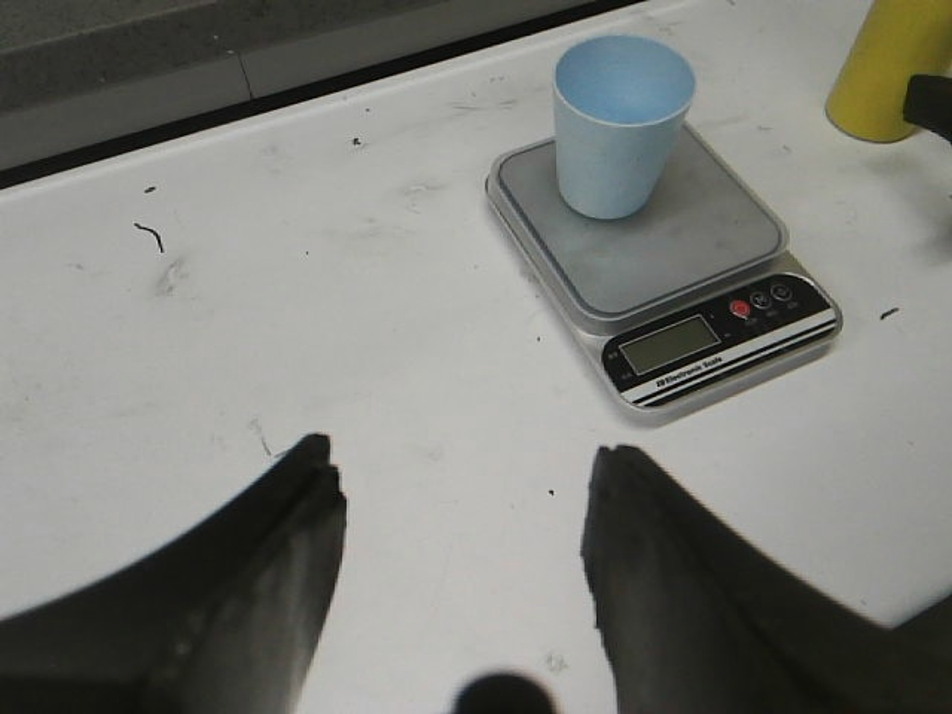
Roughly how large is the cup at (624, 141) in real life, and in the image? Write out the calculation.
Real span ≈ 9.8 cm
Endpoints: (624, 36), (624, 214)
Span in pixels = 214 - 36 = 178 px
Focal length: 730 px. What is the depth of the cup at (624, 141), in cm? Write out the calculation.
Distance = focal length × real span / span in pixels = 730 × 9.8 / 178 = 40.2 cm
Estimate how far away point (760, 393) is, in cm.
41.7
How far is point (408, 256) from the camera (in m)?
0.476
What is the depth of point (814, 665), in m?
0.064
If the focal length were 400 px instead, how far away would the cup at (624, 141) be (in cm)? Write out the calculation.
Distance = focal length × real span / span in pixels = 400 × 9.8 / 178 = 22.0 cm
